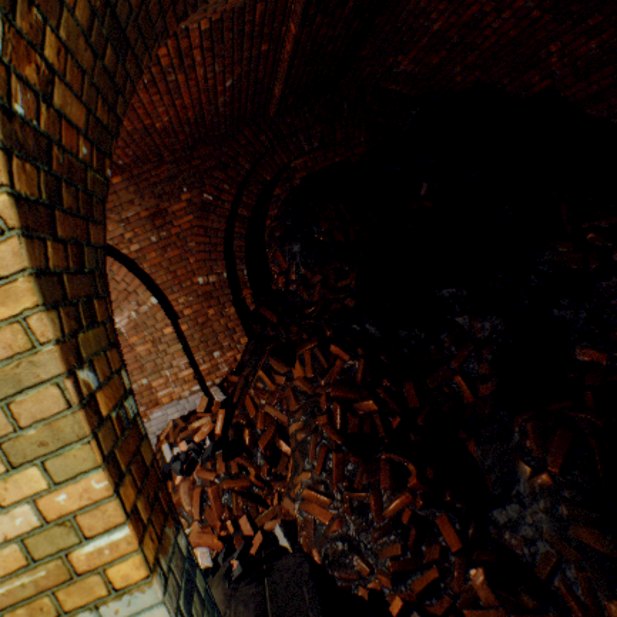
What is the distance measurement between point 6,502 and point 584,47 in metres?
5.39

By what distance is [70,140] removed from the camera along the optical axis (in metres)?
1.38

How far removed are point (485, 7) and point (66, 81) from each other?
14.5 feet

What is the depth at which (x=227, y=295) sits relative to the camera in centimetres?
630

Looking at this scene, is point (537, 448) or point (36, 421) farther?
point (537, 448)

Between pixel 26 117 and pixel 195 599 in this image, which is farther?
pixel 195 599

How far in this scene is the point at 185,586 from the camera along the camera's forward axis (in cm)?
153

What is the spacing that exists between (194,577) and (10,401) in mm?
995

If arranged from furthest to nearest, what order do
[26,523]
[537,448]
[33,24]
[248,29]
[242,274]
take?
[242,274]
[248,29]
[537,448]
[26,523]
[33,24]

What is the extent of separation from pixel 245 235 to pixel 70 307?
5547 mm

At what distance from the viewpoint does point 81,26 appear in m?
1.35

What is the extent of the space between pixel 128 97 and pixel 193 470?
4.50 m

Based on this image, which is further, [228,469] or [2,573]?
[228,469]

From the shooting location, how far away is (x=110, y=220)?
6054 millimetres

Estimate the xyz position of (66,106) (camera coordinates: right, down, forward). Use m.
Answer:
(-0.73, -0.61, 1.32)

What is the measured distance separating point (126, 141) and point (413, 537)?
483 centimetres

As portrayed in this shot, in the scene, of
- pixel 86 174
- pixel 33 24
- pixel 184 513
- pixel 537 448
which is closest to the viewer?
pixel 33 24

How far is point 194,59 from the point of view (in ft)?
12.6

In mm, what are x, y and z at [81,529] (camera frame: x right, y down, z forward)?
(-643, 625, 1222)

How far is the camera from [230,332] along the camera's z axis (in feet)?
20.9

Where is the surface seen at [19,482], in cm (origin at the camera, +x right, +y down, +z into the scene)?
(-79, 47, 117)

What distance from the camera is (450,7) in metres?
4.50

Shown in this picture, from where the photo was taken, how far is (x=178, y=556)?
1.58m
